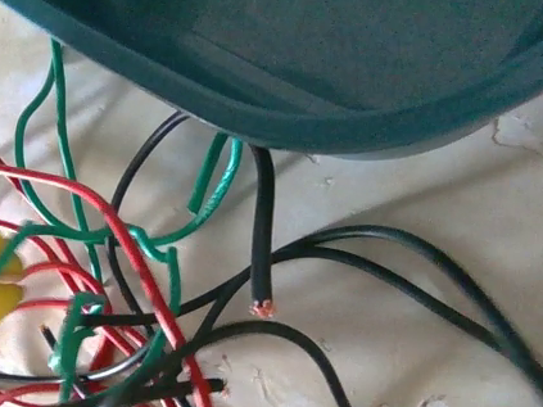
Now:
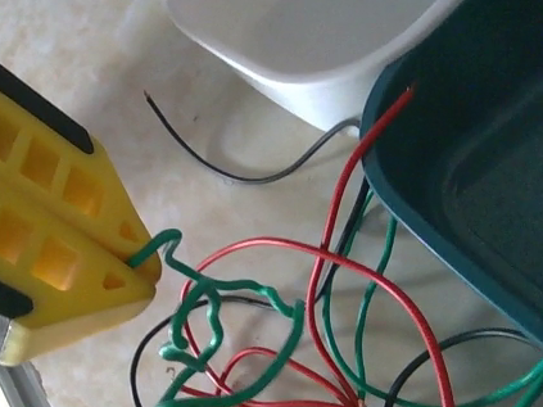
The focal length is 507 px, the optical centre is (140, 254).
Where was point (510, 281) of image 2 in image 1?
[207, 57]
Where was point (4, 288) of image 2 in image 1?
moved
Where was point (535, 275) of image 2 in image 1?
[230, 40]
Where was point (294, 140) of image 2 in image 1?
out of view
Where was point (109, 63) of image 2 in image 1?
out of view
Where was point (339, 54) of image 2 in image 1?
out of view
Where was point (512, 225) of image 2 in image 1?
out of view
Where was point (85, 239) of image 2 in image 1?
moved
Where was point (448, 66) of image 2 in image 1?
out of view
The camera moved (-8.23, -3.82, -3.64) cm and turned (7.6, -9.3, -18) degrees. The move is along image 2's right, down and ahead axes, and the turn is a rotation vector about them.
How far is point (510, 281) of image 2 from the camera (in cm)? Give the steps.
Match in image 1: (207, 57)
Lens distortion: too large to triangulate
Depth ≈ 19.4 cm
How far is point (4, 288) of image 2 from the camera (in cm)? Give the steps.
Match in image 1: it moved, so can't triangulate
Depth ≈ 9.8 cm
